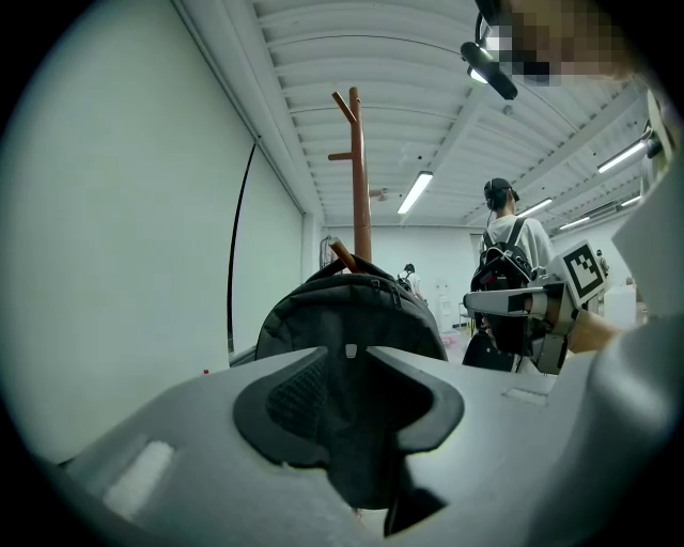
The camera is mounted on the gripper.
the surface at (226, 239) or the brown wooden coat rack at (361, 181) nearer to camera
Going with the brown wooden coat rack at (361, 181).
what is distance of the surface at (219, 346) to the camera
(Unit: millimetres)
Roughly 904 mm.
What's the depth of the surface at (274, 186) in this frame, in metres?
Looks like 1.825 m.
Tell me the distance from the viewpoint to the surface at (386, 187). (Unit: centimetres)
278.3 cm or so.
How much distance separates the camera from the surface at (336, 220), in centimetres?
About 395.5 cm from the camera.
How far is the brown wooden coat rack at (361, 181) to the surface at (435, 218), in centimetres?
My estimate is 419.3 cm.
